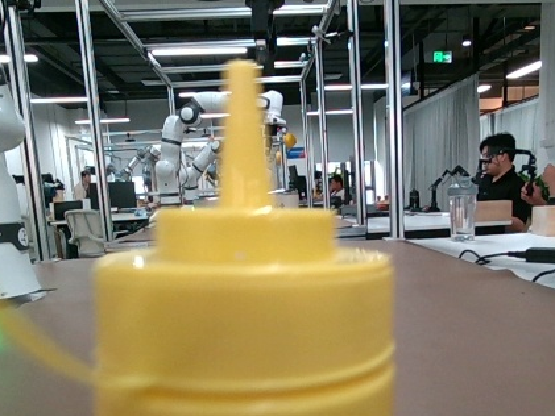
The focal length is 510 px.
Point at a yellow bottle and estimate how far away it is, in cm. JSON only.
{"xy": [243, 400], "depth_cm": 8.4}
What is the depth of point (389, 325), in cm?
10.0
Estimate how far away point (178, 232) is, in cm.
9.0
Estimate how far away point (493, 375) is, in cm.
47.4
